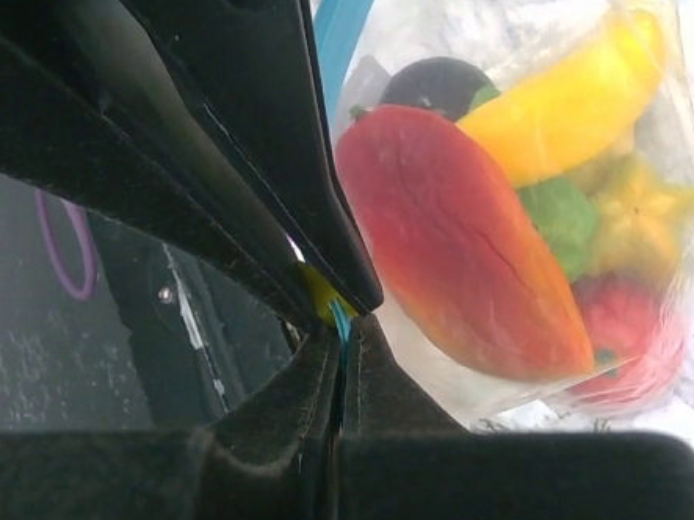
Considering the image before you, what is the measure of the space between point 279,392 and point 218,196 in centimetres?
3.1

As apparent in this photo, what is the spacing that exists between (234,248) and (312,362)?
0.083ft

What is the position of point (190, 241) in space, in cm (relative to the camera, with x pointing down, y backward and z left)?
(-0.3, -9.5, 2.4)

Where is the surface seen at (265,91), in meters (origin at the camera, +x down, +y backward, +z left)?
(-0.021, -0.078, 0.010)

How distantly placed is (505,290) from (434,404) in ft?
0.360

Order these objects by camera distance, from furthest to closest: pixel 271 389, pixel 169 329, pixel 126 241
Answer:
pixel 126 241, pixel 169 329, pixel 271 389

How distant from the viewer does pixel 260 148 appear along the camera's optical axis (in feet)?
0.281

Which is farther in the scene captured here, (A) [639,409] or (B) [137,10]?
(A) [639,409]

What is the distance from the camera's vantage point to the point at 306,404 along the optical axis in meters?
0.090

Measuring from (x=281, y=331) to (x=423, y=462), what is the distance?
15.32 inches

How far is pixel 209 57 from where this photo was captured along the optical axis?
0.071 meters

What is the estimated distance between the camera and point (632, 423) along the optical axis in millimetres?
314

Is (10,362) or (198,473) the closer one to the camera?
(198,473)

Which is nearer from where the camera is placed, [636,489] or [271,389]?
[636,489]

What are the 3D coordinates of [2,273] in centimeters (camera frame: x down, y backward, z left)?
(1.1, -54.6, 29.9)

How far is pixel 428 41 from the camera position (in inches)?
15.49

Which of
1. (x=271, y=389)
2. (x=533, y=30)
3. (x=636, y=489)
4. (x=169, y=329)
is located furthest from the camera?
(x=169, y=329)

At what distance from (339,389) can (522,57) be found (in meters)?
0.320

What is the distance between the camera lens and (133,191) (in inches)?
3.27

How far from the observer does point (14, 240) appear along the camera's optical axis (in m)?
0.544

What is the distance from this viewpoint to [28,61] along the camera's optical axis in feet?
0.203

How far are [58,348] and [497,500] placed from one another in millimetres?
533

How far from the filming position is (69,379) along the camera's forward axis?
1.622ft
